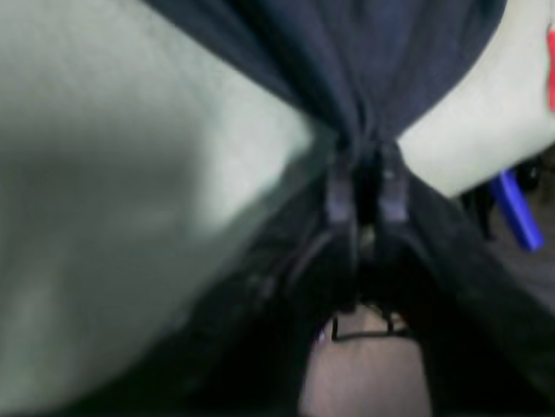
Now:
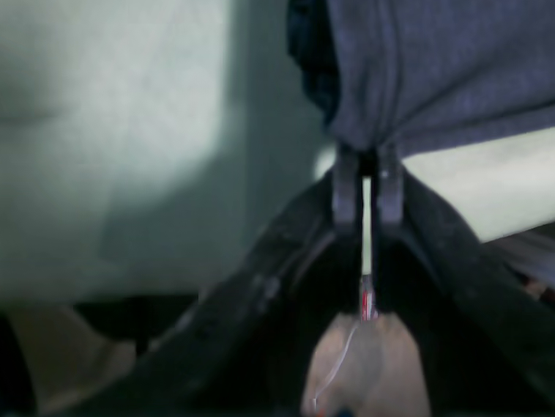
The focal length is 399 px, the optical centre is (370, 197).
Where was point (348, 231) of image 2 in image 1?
on the gripper
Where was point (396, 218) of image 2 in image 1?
on the gripper
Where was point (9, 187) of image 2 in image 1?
out of view
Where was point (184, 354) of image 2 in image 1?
on the gripper
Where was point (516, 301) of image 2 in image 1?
on the gripper
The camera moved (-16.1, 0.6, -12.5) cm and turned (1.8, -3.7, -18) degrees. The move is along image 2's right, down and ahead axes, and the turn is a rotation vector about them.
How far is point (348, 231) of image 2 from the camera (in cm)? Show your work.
Match in image 1: it moves with the camera, so can't triangulate
Estimated depth ≈ 8.8 cm
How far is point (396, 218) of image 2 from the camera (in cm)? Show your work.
Match in image 1: it moves with the camera, so can't triangulate
Estimated depth ≈ 8.6 cm
